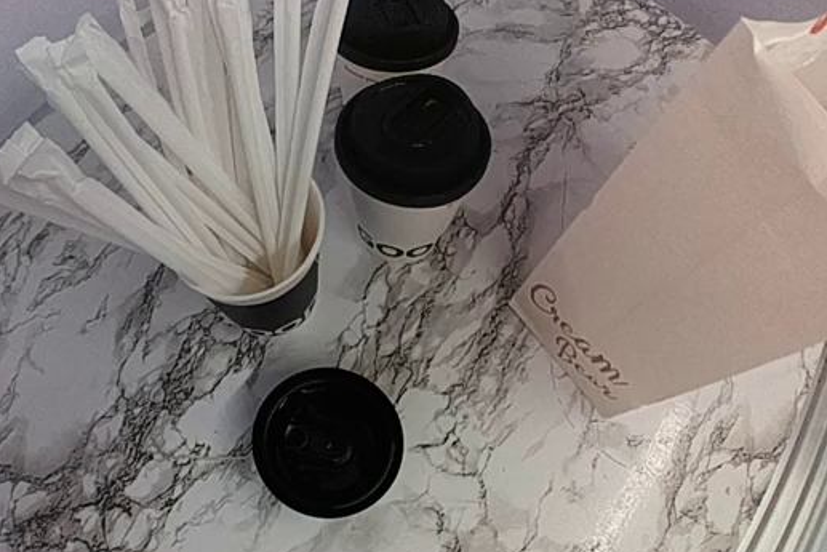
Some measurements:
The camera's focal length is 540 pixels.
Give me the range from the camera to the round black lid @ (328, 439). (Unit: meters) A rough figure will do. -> 0.33 meters
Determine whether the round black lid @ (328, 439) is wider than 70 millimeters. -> yes
